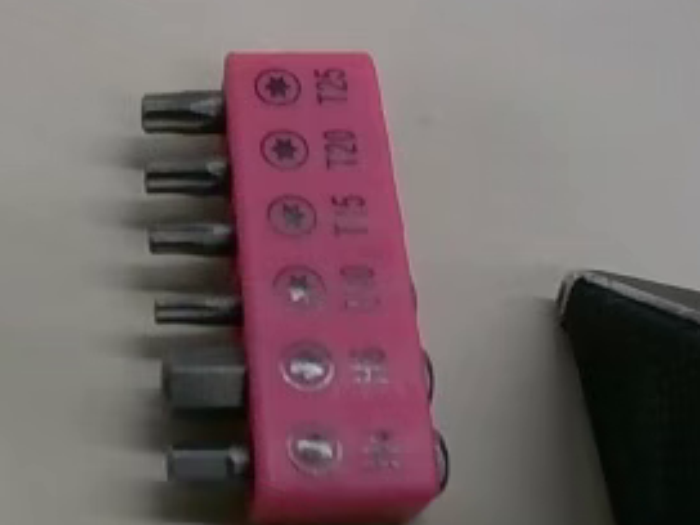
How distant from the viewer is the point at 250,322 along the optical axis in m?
0.085

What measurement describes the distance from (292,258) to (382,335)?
1.0 cm

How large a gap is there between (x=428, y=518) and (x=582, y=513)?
15 mm

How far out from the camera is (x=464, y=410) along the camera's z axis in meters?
0.100

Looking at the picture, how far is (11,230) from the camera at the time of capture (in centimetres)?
9.9

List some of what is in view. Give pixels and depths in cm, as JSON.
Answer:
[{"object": "pink bit holder", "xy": [317, 292], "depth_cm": 8.7}]

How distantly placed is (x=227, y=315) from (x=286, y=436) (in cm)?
1.3

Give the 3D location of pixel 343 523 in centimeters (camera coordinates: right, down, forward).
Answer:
(-0.1, 2.4, 9.1)

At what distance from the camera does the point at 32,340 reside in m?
0.094

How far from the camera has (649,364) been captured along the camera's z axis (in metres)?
0.088

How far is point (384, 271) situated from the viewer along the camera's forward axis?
0.294ft

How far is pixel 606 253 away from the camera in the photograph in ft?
0.362

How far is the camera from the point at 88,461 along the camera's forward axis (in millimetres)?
90

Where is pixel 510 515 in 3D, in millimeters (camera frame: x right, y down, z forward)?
(15, 24, 96)
